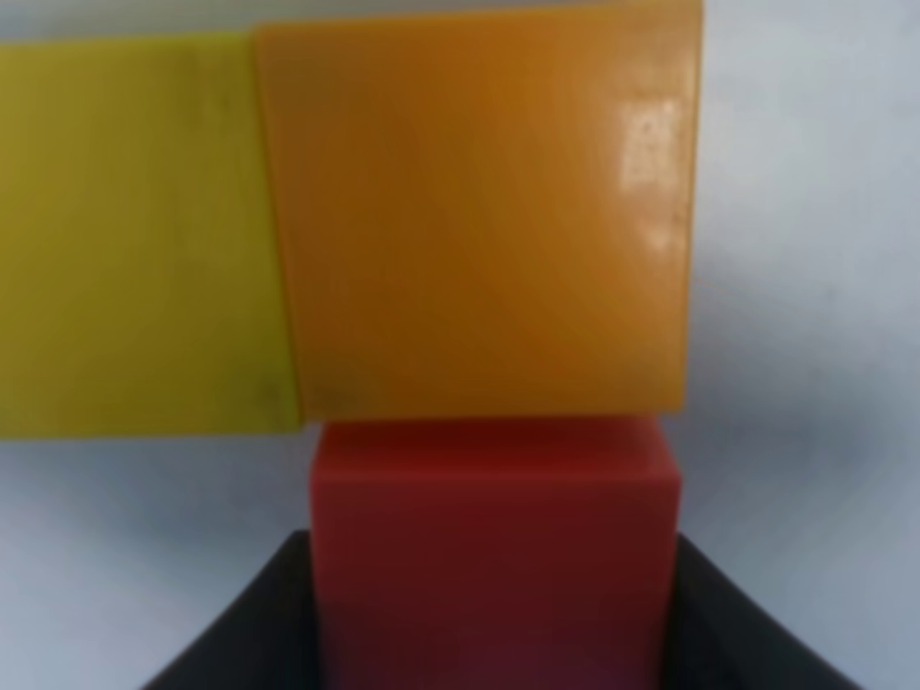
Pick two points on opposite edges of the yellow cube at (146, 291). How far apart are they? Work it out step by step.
Physical size: about 4.1 cm
Edge pixels: (139, 38), (151, 435)
Size in pixels = sqrt((151 - 139)^2 + (435 - 38)^2) = 397 px
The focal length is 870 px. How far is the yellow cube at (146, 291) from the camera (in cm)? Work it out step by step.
Distance from the camera = focal length * physical size / size in pixels = 870 * 4.1 / 397 = 9.0 cm
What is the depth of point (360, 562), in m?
0.100
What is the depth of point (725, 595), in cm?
9.7
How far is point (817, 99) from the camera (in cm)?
11.8
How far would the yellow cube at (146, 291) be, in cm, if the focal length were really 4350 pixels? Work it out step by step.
Distance from the camera = focal length * physical size / size in pixels = 4350 * 4.1 / 397 = 44.9 cm
